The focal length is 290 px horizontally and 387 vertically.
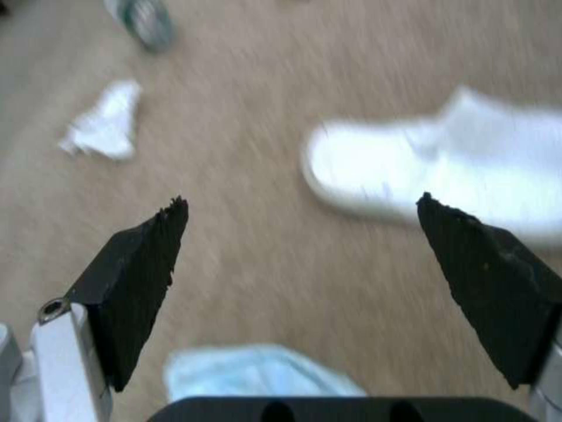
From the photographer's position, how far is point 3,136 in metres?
0.433

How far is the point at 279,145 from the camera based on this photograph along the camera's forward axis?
12.85 inches

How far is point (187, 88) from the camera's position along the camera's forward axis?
0.402 meters

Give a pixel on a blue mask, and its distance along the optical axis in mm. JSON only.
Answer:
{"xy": [257, 371], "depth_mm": 213}

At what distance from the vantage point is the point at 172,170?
0.340 meters

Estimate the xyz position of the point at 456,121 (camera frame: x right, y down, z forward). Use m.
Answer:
(0.159, -0.062, 0.258)

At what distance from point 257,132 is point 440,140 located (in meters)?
0.194

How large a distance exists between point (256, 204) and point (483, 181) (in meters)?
0.206

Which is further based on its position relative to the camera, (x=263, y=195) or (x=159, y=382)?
(x=263, y=195)

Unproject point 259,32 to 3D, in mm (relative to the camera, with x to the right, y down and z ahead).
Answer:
(-34, -203, 427)

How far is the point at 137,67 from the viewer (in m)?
0.446

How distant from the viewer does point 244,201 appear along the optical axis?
0.993ft

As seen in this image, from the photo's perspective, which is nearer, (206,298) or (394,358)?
(394,358)

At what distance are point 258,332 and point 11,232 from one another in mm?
332

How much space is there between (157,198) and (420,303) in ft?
0.922

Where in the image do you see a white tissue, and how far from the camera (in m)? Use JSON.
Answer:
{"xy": [106, 125], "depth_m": 0.381}

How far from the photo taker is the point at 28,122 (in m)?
0.437

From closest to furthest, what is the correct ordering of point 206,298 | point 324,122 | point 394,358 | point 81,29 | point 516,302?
point 516,302
point 394,358
point 206,298
point 324,122
point 81,29

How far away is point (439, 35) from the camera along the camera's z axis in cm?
35.6
